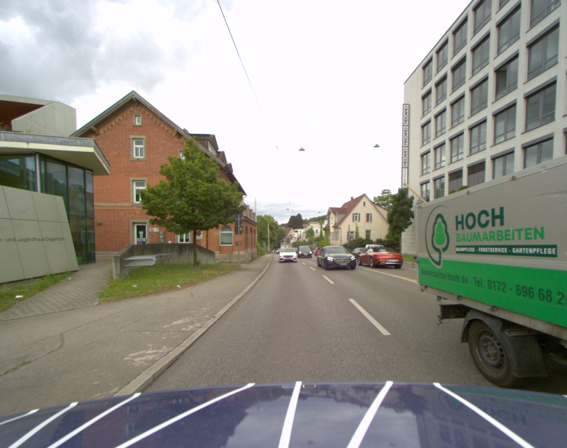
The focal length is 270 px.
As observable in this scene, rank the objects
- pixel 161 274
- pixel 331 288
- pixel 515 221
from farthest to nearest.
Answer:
pixel 161 274, pixel 331 288, pixel 515 221

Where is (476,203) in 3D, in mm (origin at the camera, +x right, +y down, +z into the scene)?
(1941, -202, 2597)

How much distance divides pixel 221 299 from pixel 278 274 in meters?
7.45

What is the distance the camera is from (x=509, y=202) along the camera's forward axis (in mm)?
2318

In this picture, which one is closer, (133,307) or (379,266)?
(133,307)

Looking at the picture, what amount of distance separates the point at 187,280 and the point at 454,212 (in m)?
11.2

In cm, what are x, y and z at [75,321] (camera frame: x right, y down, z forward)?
(-460, 219, 611)

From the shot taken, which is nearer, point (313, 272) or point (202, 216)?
point (202, 216)

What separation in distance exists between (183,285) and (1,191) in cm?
630

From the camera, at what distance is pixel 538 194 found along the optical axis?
2043mm

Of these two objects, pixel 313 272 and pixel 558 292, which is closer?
pixel 558 292

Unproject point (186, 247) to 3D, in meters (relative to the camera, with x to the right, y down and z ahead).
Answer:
(-6.58, 1.69, 18.79)

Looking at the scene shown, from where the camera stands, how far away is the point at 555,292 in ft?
6.04

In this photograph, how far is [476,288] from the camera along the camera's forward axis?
8.51 ft

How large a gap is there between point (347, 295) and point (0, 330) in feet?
26.4

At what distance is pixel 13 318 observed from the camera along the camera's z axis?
621cm

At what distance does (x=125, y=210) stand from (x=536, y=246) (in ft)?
80.8

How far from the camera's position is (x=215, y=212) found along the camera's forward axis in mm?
14091

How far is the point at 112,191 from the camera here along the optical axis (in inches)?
869

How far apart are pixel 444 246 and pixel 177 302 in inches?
287

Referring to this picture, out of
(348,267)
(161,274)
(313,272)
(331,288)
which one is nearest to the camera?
(331,288)

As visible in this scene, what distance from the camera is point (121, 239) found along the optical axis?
72.0 feet

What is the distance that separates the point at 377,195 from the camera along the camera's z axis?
237 feet
